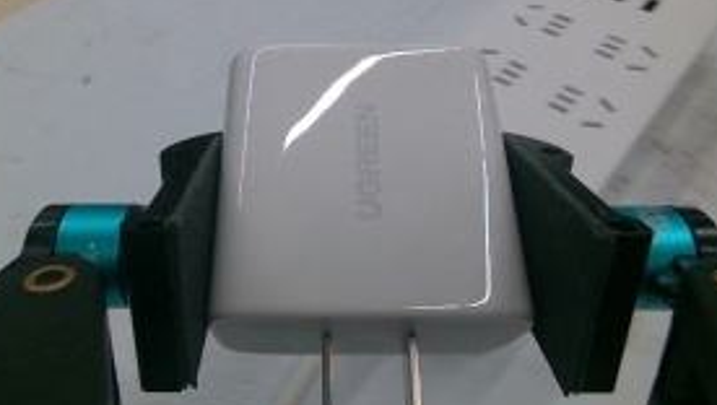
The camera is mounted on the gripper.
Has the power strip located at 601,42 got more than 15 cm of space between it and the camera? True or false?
true
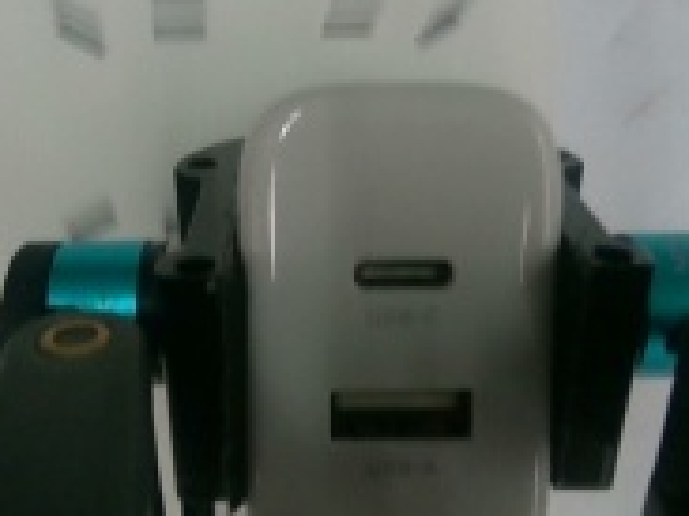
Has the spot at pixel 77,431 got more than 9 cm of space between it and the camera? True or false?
false
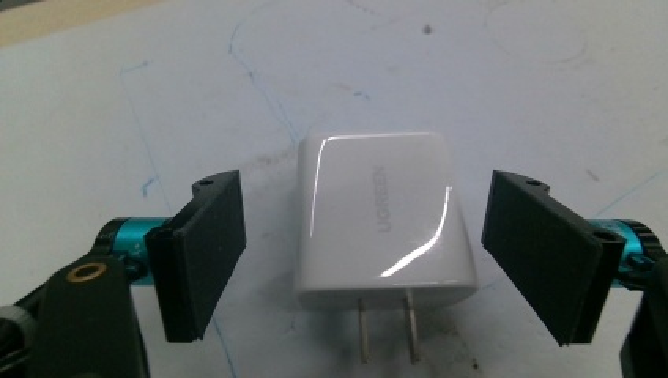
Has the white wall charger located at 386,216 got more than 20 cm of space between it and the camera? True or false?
false
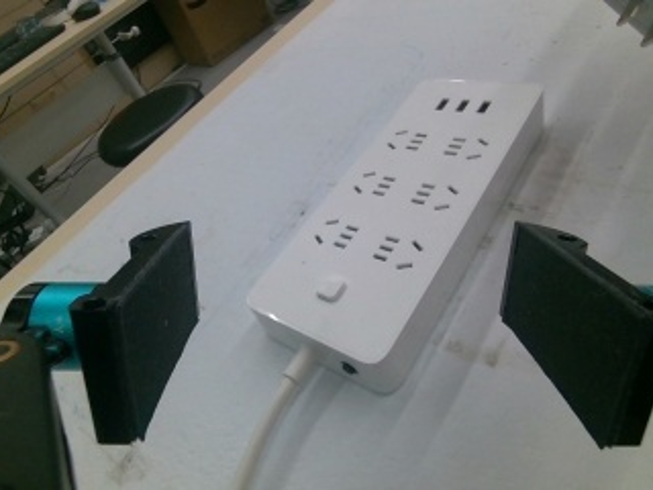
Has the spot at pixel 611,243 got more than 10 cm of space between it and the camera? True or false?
true
